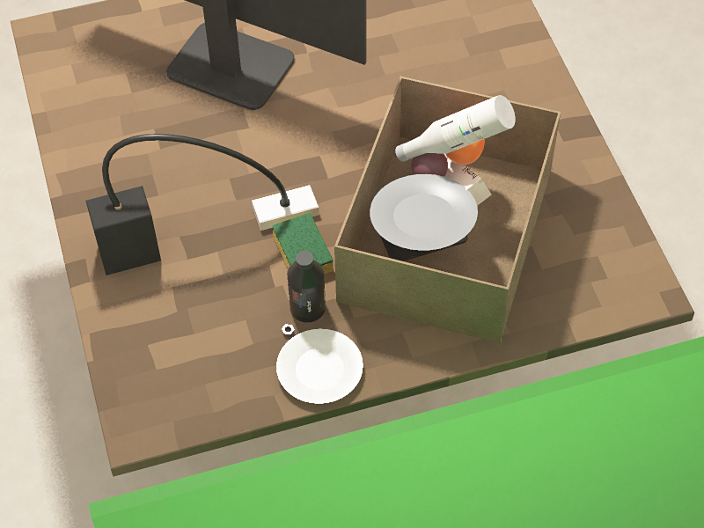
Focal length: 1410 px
Query: So how far away from us is the monitor at column 259, row 61 in this picture?
Result: 283 cm.
Query: How far off is the ball at column 429, row 164 from whoever took this picture?
Result: 252 cm.
Query: distance the bottle at column 461, row 128 and point column 502, row 150
Result: 26 cm.
Query: Could you work out the distance between the monitor at column 259, row 61 and the ball at column 429, row 164?
Result: 50 cm.
Query: Is the bottle at column 461, row 128 out past 580 cm from the camera?
Result: No.
Query: What's the distance to point column 637, row 476 from the camera position?
Result: 211 cm.
